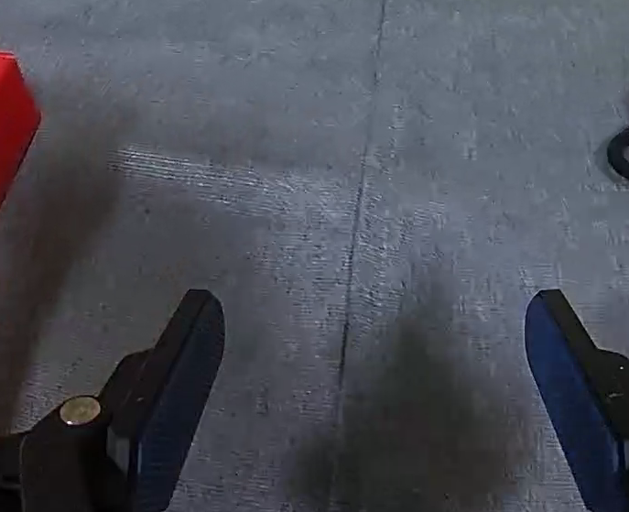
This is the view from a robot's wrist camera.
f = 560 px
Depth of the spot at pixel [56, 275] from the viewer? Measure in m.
0.161m
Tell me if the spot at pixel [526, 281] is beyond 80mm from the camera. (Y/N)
Y
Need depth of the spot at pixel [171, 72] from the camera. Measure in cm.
20.4cm
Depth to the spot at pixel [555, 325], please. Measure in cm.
10.0cm
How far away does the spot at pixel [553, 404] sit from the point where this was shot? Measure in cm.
9.9cm
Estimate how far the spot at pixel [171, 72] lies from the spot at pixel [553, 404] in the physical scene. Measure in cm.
17.7cm
